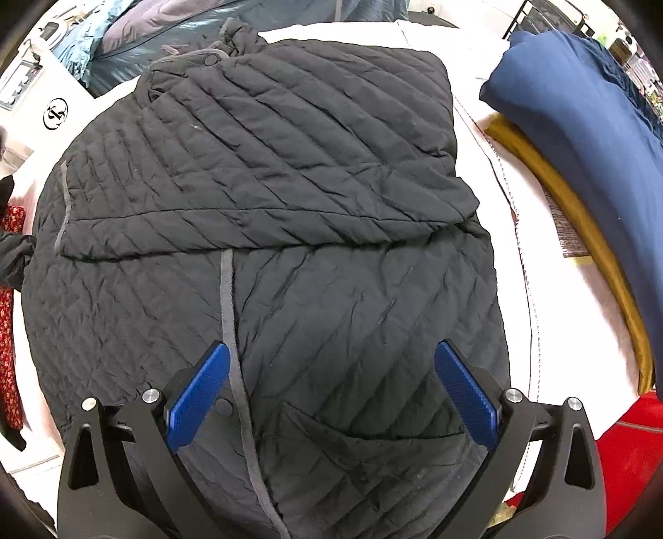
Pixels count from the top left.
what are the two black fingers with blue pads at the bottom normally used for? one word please gripping
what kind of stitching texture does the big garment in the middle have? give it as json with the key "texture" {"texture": "quilted"}
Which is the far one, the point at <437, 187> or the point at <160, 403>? The point at <437, 187>
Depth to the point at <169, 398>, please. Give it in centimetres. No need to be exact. 7 centimeters
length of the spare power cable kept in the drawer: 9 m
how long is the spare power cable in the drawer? 9 m
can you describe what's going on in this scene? a dark quilted garment is laid out on a pale surface, with its top part folded down over the rest. two black gripper fingers with blue pads reach in from the bottom of the view. more fabric is piled around the edges, including some blue and mustard yellow cloth on the right.
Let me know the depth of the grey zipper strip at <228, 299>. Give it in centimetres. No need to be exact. 21 centimeters
